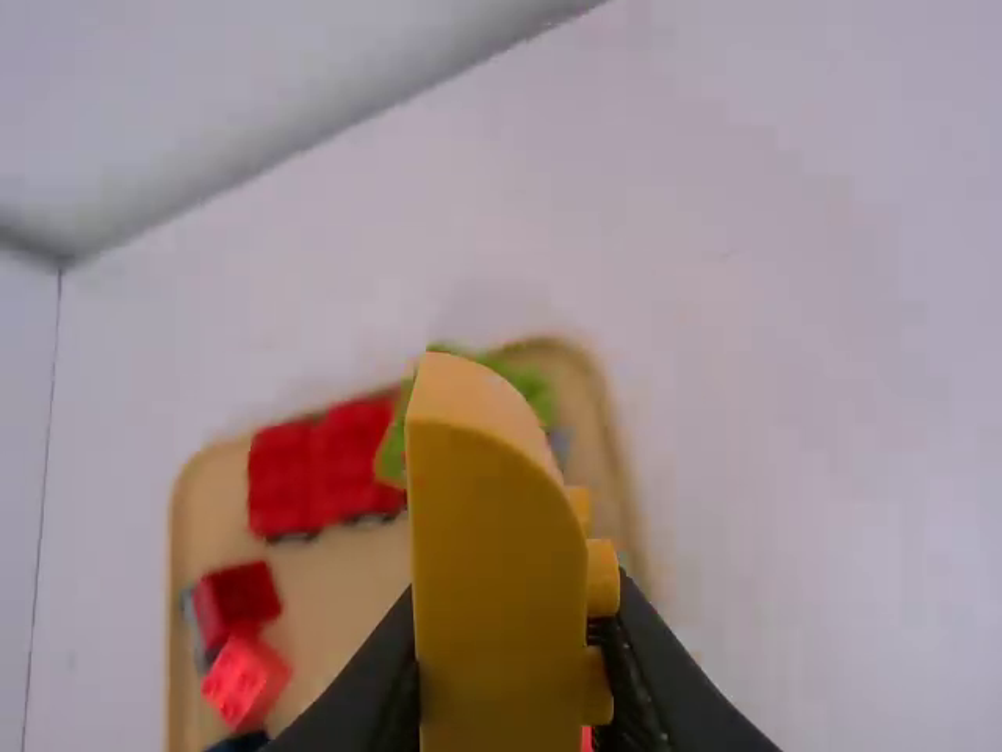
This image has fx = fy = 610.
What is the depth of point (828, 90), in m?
0.29
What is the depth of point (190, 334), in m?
0.41
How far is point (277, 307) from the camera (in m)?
0.39
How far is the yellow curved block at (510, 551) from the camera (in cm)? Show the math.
Real size ≈ 1.8 cm
Opposite edges: (413, 557), (587, 547)
Size in pixels = √((587 - 413)² + (557 - 547)²) = 174 px
Distance from the camera = focal length × real size / size in pixels = 610 × 1.8 / 174 = 6.3 cm
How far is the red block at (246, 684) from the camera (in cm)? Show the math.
Real size ≈ 3.6 cm
Opposite edges: (213, 664), (274, 702)
Size in pixels = √((274 - 213)² + (702 - 664)²) = 72 px
Distance from the camera = focal length × real size / size in pixels = 610 × 3.6 / 72 = 30.5 cm
